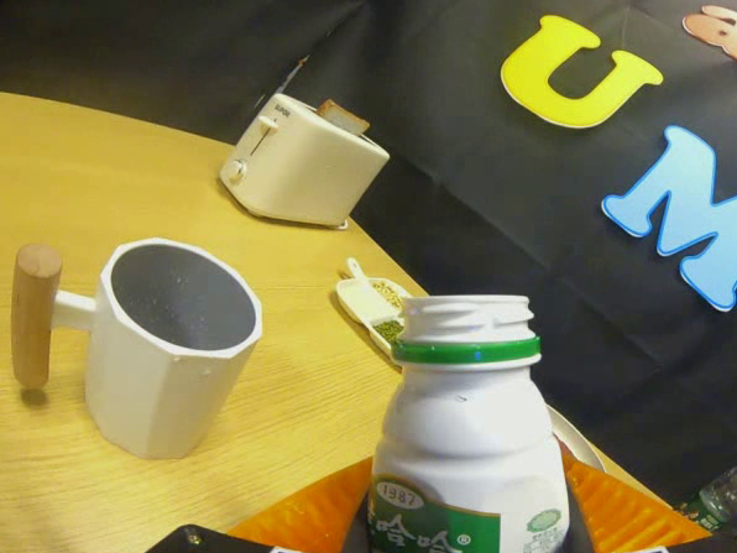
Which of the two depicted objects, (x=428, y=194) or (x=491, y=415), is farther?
(x=428, y=194)

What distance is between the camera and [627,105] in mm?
561

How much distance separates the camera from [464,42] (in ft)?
2.326

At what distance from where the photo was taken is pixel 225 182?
502 mm

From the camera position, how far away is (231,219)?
0.461 m

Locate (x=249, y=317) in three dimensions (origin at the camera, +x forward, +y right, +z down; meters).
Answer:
(0.158, -0.049, 0.018)

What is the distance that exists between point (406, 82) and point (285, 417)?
791 mm

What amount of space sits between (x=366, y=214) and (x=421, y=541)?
76.5cm

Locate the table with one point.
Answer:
(6, 197)

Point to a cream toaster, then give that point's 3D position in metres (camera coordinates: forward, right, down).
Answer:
(303, 163), at (0.493, -0.088, -0.161)

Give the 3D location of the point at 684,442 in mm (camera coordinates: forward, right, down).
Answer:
(511, 556, 351)

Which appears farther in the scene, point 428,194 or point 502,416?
point 428,194

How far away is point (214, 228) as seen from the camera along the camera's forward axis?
1.363 feet

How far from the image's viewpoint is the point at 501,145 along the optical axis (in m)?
0.679

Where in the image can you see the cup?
(167,348)

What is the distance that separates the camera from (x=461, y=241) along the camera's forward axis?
0.717m

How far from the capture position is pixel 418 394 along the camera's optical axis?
0.305ft

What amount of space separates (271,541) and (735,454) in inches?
33.16

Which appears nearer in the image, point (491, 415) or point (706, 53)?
point (491, 415)

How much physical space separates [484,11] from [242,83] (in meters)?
0.569

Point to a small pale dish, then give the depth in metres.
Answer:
(372, 298), 0.440 metres
